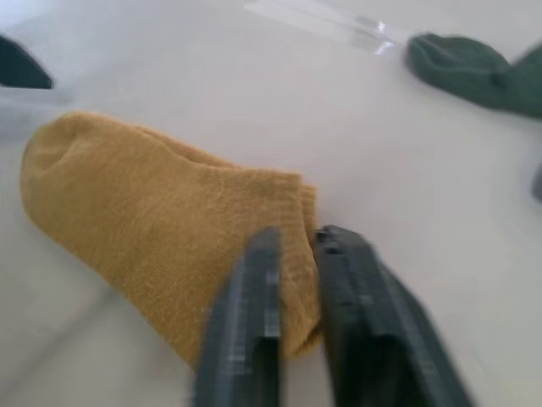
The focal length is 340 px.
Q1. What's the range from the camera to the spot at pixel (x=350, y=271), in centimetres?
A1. The spot at pixel (x=350, y=271) sits about 7.1 centimeters away.

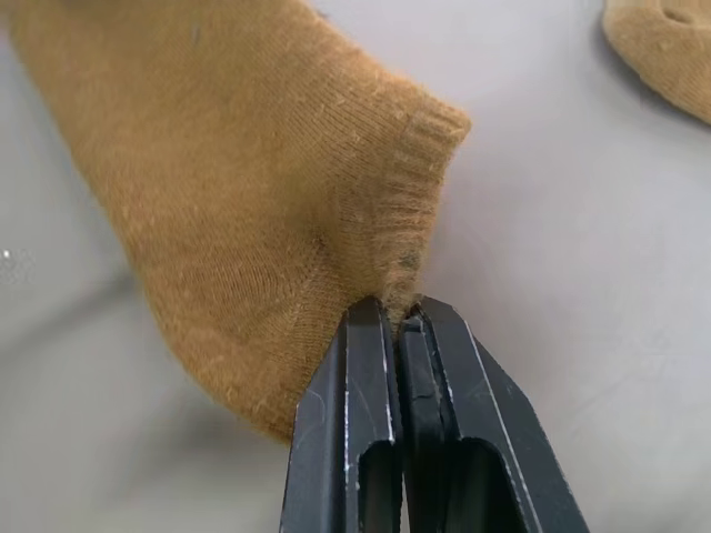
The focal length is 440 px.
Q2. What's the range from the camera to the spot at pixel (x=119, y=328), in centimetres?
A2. The spot at pixel (x=119, y=328) sits about 10.5 centimeters away.

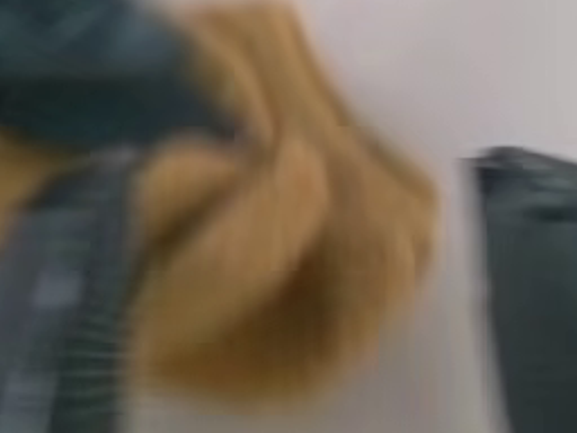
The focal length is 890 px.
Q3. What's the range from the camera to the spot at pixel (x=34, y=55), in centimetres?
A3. The spot at pixel (x=34, y=55) sits about 11.3 centimeters away.

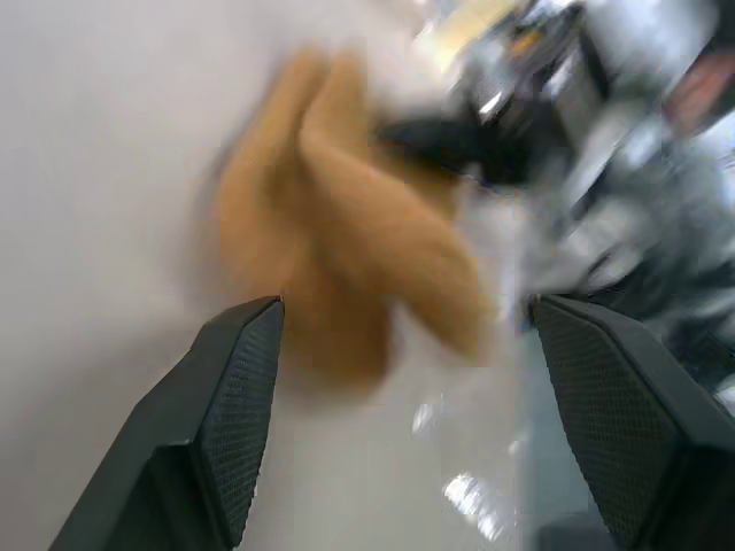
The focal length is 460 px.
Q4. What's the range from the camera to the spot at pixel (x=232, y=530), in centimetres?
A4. The spot at pixel (x=232, y=530) sits about 6.5 centimeters away.

